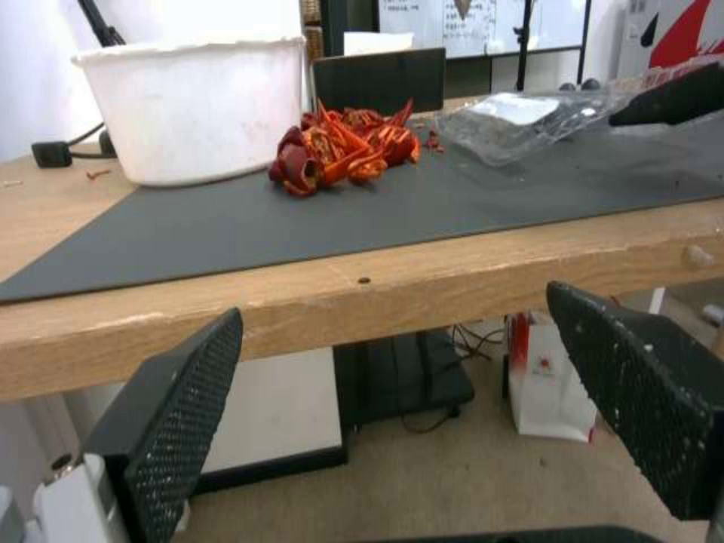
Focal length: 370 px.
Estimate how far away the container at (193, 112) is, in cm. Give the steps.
Real span: about 18.5 cm
Endpoints: (103, 117), (300, 107)
Apparent span = sqrt((300 - 103)^2 + (117 - 107)^2) = 197 px
Depth = focal length * real span / apparent span = 370 * 18.5 / 197 = 34.7 cm
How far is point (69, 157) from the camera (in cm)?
51.1
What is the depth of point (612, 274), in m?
0.181
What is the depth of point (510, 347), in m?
1.135
